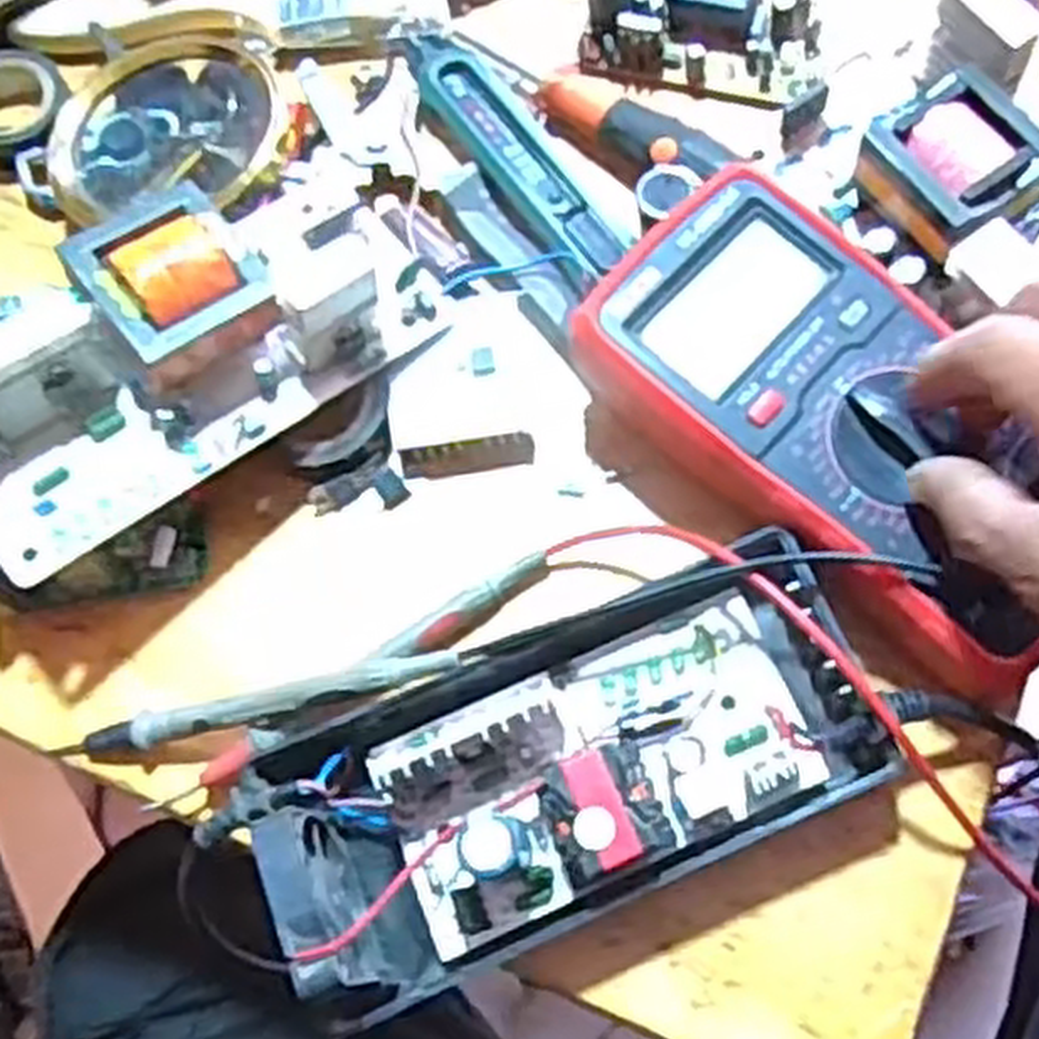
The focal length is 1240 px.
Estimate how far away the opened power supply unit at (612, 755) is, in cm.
36.7
